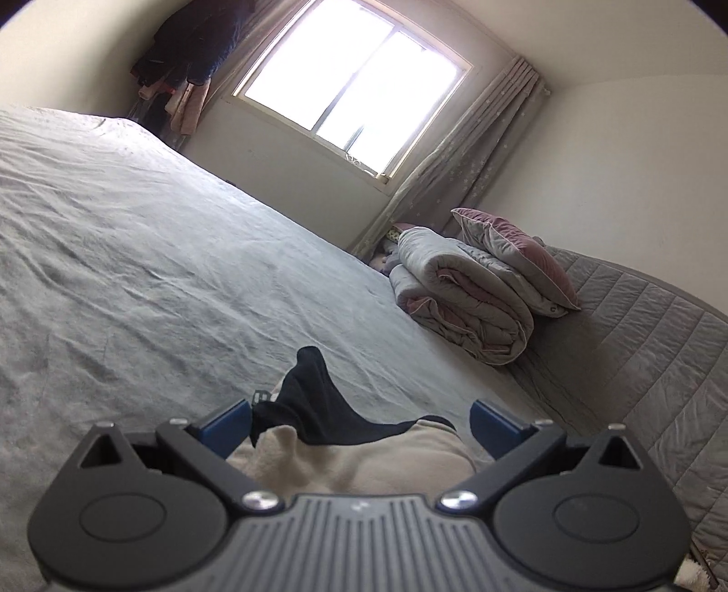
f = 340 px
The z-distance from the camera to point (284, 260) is 0.727 m.
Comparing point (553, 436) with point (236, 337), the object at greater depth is point (236, 337).
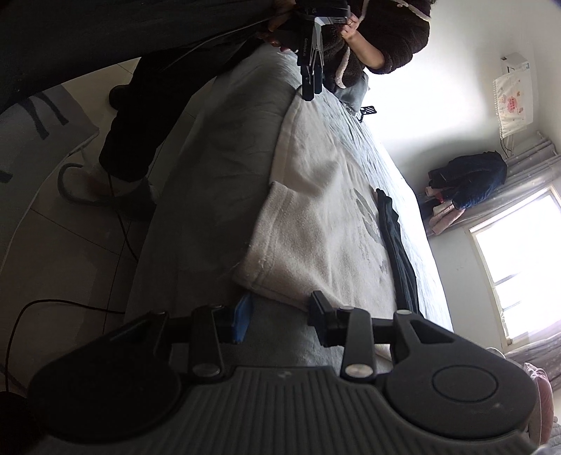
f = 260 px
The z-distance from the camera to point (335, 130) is 0.498 m.
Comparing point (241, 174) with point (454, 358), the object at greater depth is point (241, 174).
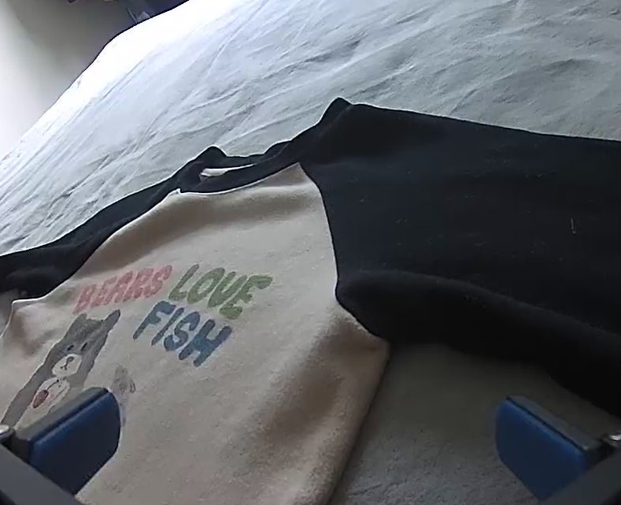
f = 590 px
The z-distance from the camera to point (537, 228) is 0.210 m.
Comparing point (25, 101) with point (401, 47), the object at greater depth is point (25, 101).
